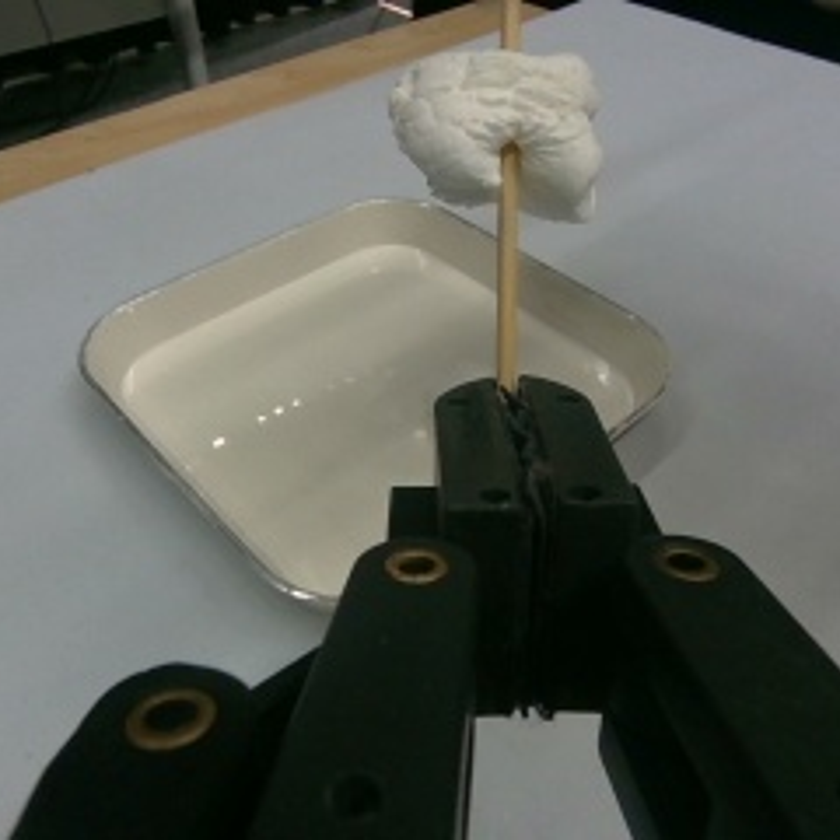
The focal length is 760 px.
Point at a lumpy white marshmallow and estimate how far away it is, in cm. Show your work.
Location: (498, 124)
Opposite edges: (395, 129), (598, 139)
Size in pixels = sqrt((598 - 395)^2 + (139 - 129)^2) = 203 px
Real size ≈ 4.4 cm
Depth = focal length * real size / size in pixels = 760 * 4.4 / 203 = 16.5 cm
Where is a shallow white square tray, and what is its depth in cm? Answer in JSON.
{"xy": [218, 344], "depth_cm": 27.2}
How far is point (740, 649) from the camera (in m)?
0.061
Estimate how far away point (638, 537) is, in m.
0.077
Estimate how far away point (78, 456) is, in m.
0.236
